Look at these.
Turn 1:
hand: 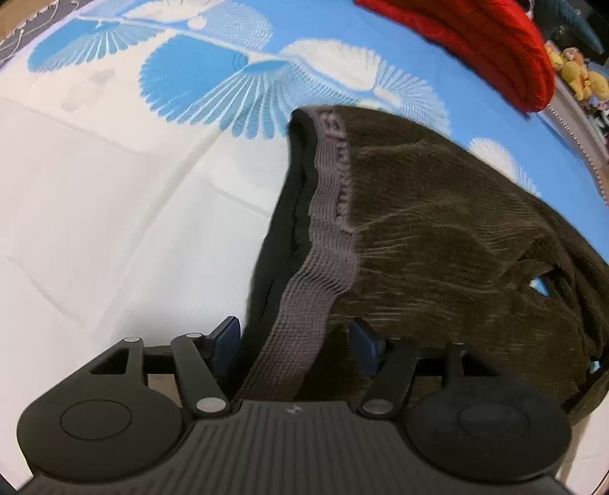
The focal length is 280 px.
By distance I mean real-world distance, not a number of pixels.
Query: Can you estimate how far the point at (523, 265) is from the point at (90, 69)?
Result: about 59.9 cm
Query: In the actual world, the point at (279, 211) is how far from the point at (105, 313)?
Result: about 16.5 cm
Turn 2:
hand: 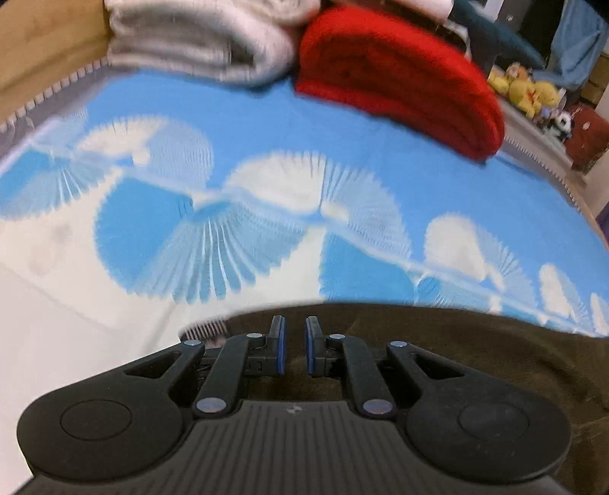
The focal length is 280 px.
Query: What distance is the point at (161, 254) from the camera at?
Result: about 28.0 cm
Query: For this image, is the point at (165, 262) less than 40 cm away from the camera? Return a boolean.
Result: true
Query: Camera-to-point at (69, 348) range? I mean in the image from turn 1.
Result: about 16.4 cm
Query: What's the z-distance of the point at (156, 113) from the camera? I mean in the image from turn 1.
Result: about 24.8 cm
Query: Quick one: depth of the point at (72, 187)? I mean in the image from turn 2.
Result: about 29.8 cm
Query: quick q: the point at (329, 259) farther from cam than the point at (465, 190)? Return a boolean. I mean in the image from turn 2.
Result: false
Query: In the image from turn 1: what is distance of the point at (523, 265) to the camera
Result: about 25.0 cm
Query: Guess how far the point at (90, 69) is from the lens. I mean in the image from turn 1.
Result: about 24.3 cm
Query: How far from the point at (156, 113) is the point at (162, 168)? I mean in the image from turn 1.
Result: about 7.7 cm
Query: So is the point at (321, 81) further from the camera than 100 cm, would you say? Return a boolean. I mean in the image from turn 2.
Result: false
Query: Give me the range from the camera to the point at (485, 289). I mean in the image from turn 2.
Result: about 36.7 cm
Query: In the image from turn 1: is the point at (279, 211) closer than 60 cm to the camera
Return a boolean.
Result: true
